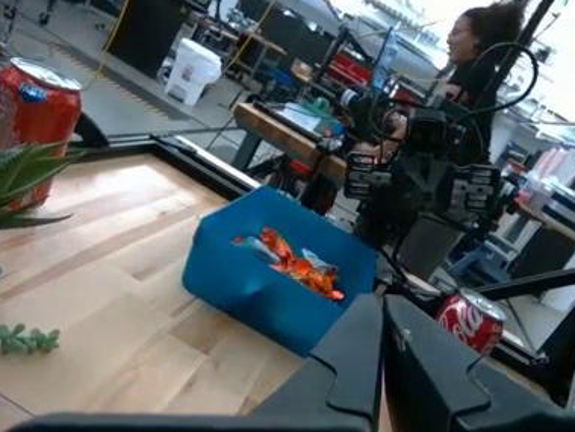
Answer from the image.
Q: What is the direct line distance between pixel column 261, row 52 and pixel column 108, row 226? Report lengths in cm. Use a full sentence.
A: Taking depth into account, pixel column 261, row 52 and pixel column 108, row 226 are 491.1 cm apart.
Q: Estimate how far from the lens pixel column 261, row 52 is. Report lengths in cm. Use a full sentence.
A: In this image, the depth of pixel column 261, row 52 is roughly 514.1 cm.
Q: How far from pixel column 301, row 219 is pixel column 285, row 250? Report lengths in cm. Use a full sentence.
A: Going straight from pixel column 285, row 250 to pixel column 301, row 219 covers 6.9 cm.
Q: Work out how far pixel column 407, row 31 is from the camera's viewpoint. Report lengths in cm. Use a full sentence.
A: From where the picture was taken, pixel column 407, row 31 is about 472.4 cm away.
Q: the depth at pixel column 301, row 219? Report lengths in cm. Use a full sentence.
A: Pixel column 301, row 219 sits 69.8 cm from the camera.
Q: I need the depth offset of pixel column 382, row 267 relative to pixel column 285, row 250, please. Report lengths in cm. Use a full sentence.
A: How much farther pixel column 382, row 267 is than pixel column 285, row 250 from the camera: 12.3 cm.
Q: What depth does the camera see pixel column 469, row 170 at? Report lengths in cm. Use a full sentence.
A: Along the camera's viewing axis, pixel column 469, row 170 is 58.4 cm out.
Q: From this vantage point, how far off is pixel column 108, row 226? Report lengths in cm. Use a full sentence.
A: The estimated depth of pixel column 108, row 226 from the camera is 52.7 cm.
